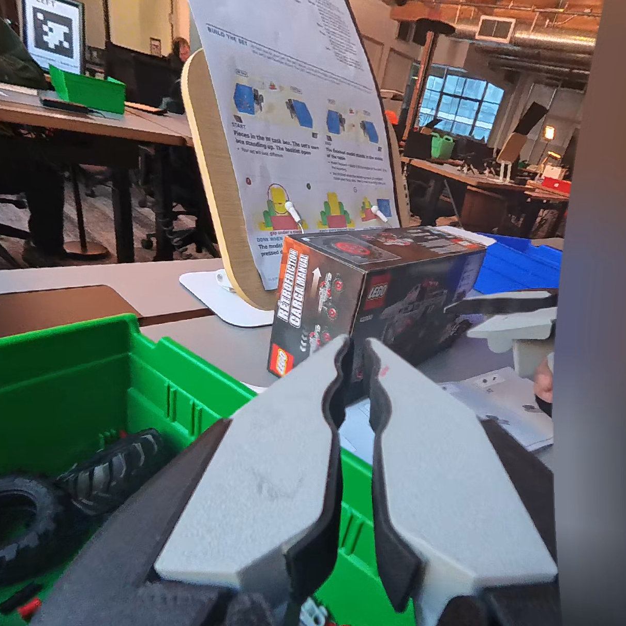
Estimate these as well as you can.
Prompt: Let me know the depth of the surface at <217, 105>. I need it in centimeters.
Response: 42.2 centimeters

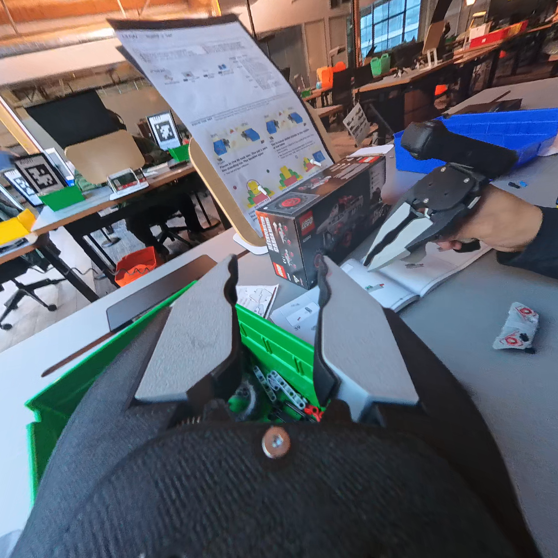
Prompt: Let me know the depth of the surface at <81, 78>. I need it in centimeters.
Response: 483.9 centimeters

